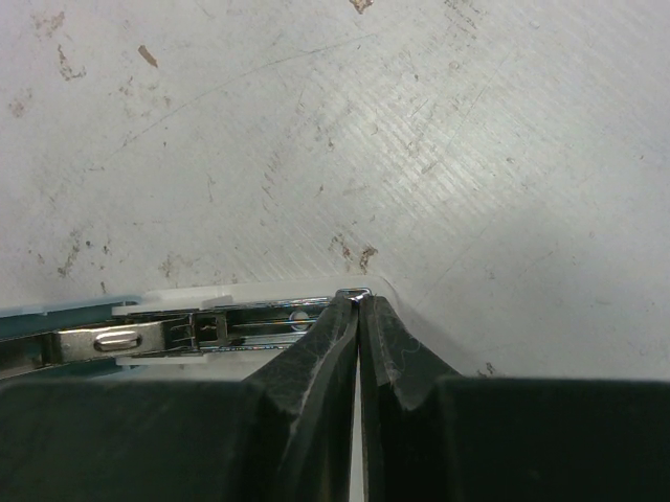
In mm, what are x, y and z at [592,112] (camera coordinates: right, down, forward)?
(86, -46, 145)

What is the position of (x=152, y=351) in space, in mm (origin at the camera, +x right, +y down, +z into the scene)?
(-62, 34, 159)

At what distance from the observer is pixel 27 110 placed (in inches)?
8.48

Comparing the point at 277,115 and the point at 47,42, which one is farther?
the point at 47,42

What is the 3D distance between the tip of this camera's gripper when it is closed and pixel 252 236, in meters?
0.06

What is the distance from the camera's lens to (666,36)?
0.14 m

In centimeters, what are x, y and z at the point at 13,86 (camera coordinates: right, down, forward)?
(-14.8, -7.6, 21.8)

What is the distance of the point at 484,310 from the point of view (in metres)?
0.16

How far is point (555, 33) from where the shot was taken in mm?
148

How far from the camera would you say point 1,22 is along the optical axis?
219 millimetres

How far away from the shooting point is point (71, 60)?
208 mm

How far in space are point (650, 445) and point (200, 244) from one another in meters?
0.18

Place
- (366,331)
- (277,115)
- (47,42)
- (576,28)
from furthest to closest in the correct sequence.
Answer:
(47,42), (277,115), (576,28), (366,331)

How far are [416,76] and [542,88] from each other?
0.144 ft

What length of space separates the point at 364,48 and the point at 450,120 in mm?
43

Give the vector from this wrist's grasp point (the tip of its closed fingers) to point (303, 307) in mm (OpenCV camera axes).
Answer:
(-18, 2, 13)

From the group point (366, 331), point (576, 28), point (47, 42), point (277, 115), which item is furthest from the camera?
point (47, 42)

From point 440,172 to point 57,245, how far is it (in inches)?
6.79

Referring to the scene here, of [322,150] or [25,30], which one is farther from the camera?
[25,30]

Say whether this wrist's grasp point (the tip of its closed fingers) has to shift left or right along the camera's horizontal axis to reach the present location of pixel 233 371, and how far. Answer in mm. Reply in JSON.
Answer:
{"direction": "left", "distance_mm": 48}

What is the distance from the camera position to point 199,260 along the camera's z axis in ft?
0.62

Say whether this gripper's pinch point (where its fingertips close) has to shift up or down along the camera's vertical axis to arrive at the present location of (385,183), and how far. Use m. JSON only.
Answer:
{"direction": "up", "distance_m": 0.043}

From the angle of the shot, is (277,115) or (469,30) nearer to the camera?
(469,30)

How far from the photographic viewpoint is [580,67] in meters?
0.15

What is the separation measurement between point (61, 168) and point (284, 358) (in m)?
0.17

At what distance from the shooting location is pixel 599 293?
145 millimetres

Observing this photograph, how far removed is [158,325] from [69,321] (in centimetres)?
2.9
